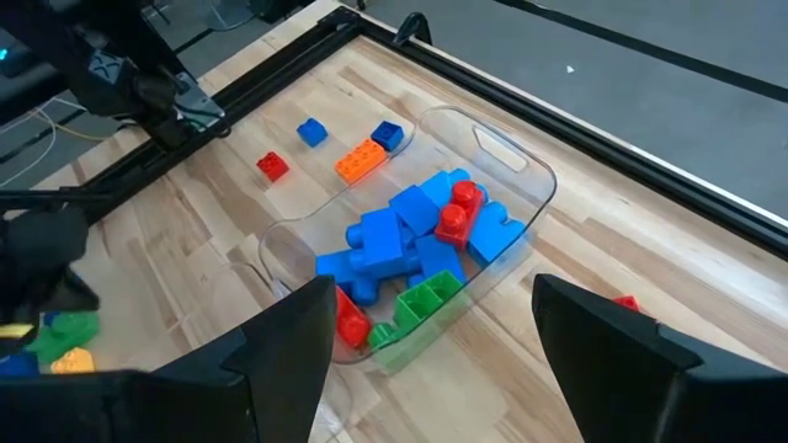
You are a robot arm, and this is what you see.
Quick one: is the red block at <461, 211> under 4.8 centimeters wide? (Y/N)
Y.
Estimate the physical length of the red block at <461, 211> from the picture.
~6.9 centimeters.
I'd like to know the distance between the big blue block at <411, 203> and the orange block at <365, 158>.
~12.5 centimeters.
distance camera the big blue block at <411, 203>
~45.0 centimeters.
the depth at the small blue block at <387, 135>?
~54.7 centimeters.
